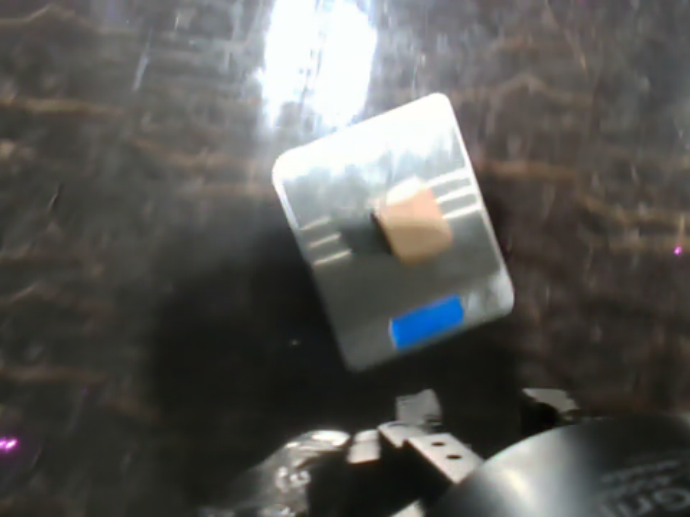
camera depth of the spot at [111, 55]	35.2 centimeters
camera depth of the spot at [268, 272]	37.5 centimeters
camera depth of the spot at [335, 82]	36.2 centimeters
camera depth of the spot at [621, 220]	38.5 centimeters
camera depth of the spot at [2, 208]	36.1 centimeters
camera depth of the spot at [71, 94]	35.4 centimeters
